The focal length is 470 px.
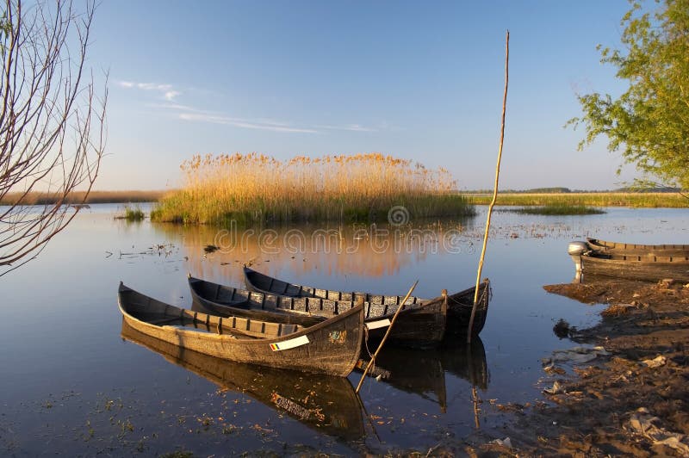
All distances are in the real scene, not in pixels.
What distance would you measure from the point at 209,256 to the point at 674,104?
1299 cm

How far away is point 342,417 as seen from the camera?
15.8ft

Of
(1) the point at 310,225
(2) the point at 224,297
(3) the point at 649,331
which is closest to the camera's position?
(3) the point at 649,331

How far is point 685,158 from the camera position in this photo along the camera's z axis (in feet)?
33.3

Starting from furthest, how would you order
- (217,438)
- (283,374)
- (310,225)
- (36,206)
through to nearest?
1. (310,225)
2. (283,374)
3. (217,438)
4. (36,206)

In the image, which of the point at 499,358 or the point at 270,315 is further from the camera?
the point at 270,315

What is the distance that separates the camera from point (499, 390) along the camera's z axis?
531 cm

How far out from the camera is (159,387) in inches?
223

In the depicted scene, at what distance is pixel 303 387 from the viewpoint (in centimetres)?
553

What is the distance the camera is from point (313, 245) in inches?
684

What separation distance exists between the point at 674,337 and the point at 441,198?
22.6 meters

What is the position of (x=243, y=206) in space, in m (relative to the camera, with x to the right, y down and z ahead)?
(-5.23, -1.18, 24.36)

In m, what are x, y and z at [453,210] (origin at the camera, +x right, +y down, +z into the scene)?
(6.88, -1.17, 29.75)

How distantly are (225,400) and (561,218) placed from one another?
30.2m

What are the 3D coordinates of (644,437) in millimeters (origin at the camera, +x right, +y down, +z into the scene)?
(2440, 1698, 3832)

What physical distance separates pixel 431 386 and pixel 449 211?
24.7 meters

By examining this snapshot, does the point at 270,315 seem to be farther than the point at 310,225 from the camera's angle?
No

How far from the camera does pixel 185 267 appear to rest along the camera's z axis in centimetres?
1358

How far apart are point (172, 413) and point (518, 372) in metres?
4.04

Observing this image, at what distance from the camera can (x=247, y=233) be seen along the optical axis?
69.4 feet

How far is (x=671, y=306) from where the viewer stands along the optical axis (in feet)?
27.0

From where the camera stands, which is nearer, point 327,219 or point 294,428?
point 294,428

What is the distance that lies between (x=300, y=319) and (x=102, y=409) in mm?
3101
